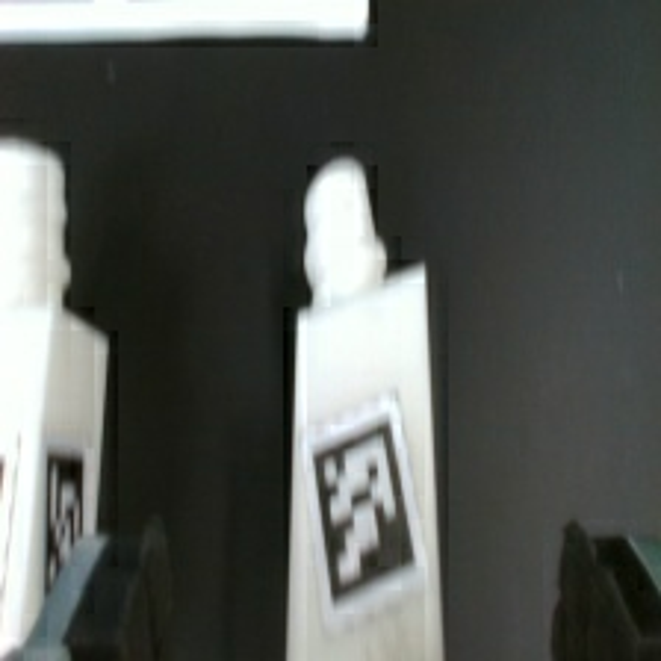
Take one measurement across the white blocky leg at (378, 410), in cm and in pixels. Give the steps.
True size ~ 3.3 cm
Edges: (296, 410), (429, 410)
Apparent size = 429 - 296 = 133 px
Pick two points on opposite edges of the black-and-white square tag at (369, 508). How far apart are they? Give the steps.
True size ~ 2.4 cm
Edges: (312, 518), (414, 501)
Apparent size = sqrt((414 - 312)**2 + (518 - 501)**2) = 103 px
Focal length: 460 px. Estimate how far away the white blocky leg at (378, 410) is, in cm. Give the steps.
Distance from the camera = focal length * true size / apparent size = 460 * 3.3 / 133 = 11.4 cm
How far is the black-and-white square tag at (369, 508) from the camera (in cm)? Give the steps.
Distance from the camera = focal length * true size / apparent size = 460 * 2.4 / 103 = 10.7 cm
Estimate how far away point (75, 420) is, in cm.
13.1
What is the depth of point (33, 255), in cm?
13.1
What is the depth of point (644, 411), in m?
0.156
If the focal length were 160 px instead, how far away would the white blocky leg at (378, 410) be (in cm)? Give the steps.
Distance from the camera = focal length * true size / apparent size = 160 * 3.3 / 133 = 4.0 cm
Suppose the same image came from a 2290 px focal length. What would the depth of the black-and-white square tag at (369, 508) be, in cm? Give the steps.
Distance from the camera = focal length * true size / apparent size = 2290 * 2.4 / 103 = 53.4 cm
